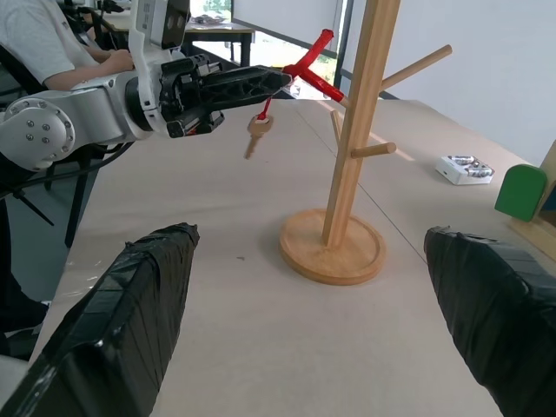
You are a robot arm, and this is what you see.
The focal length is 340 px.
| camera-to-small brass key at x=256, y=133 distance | 35 cm |
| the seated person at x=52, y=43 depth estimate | 100 cm |
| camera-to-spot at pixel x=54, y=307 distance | 31 cm |
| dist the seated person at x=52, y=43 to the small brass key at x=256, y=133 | 99 cm |
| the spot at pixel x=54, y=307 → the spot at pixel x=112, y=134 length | 17 cm |
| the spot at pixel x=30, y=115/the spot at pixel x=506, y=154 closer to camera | the spot at pixel x=30, y=115 |
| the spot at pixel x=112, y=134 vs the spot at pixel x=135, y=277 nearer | the spot at pixel x=135, y=277 |
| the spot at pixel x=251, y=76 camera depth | 28 cm |
